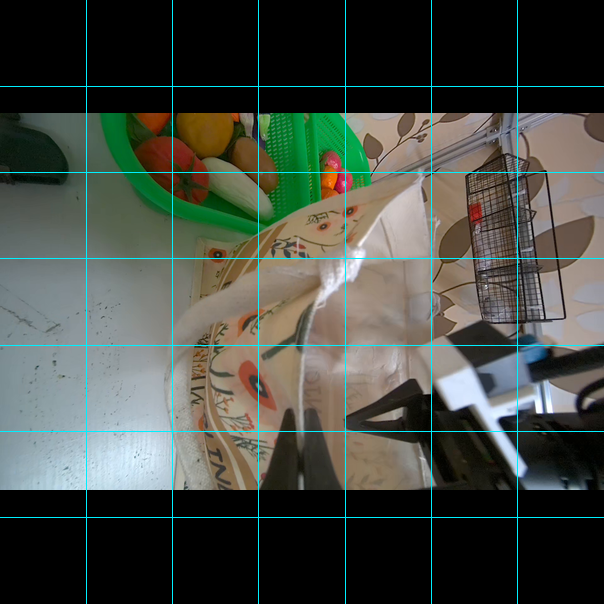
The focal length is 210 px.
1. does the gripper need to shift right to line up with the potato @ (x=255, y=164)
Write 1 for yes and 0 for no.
0
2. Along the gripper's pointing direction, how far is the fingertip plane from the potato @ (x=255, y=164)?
around 327mm
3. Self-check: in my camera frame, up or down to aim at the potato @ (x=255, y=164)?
up
